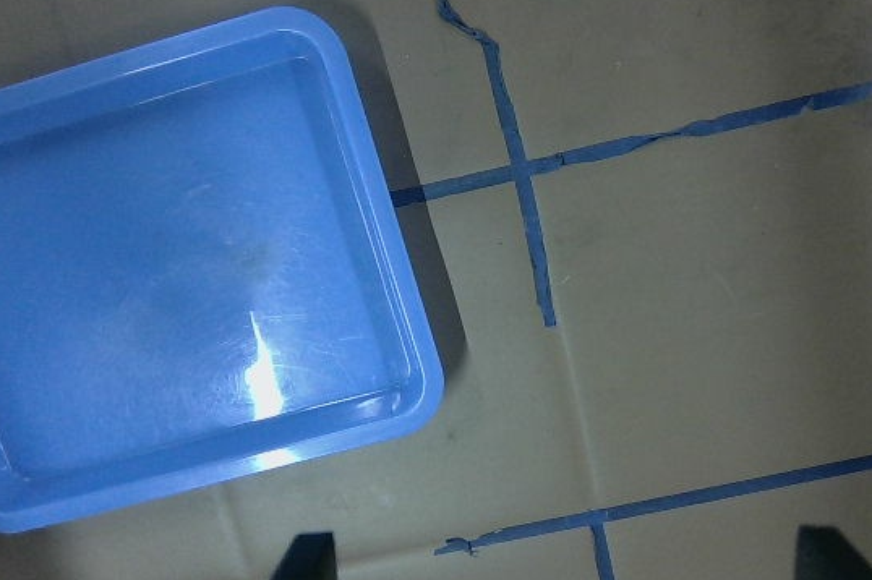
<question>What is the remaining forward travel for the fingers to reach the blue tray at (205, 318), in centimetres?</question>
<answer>32.9 centimetres</answer>
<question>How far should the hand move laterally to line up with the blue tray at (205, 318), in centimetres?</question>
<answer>20.9 centimetres left</answer>
